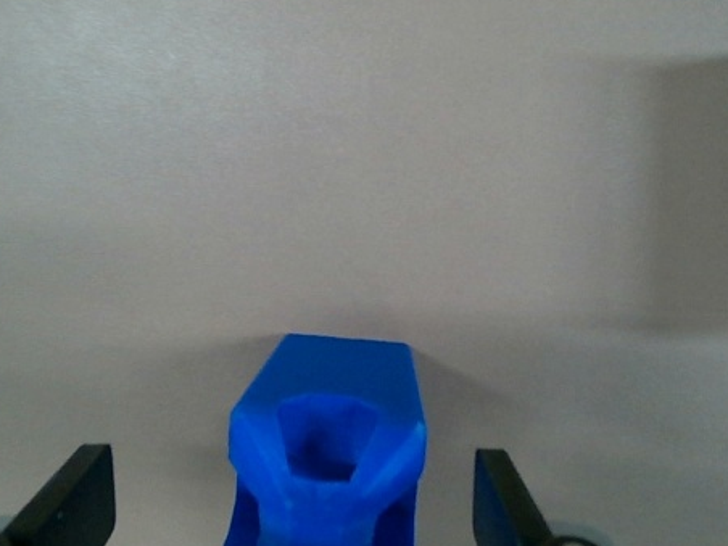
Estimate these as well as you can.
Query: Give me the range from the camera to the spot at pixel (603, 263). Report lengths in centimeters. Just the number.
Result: 21.6
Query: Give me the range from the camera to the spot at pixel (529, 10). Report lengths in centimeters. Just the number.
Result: 20.7
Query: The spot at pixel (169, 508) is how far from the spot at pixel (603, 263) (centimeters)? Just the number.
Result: 17.8
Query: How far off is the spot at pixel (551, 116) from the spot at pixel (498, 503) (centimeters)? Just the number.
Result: 13.9
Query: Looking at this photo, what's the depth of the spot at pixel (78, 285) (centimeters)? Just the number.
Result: 22.1
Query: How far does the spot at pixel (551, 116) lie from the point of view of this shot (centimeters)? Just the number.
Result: 21.1
